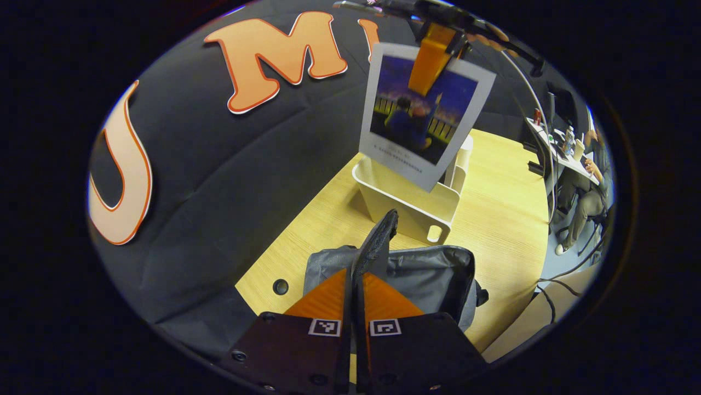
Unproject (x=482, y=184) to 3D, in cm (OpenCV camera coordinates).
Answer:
(44.1, -6.1, 45.9)

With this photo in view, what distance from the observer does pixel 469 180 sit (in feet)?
1.58

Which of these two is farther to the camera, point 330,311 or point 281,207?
point 281,207

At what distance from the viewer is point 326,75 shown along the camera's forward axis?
14.09 inches

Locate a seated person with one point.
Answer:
[588, 192]

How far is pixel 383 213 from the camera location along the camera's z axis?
426 mm

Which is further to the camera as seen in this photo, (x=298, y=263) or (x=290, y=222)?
(x=290, y=222)

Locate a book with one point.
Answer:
[424, 116]

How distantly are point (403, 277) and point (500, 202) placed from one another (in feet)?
1.32

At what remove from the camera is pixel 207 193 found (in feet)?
0.92

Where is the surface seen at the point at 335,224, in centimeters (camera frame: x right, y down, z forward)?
(-4.2, 8.4, 52.6)

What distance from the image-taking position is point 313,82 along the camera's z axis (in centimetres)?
34.3

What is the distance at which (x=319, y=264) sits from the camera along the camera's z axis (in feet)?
1.34

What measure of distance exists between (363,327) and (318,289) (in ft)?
0.16

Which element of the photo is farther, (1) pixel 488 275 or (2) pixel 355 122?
(2) pixel 355 122

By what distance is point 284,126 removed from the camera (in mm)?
363

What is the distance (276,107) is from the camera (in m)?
0.32

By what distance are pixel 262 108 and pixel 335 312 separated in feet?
1.31

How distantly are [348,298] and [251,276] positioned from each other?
0.54 metres
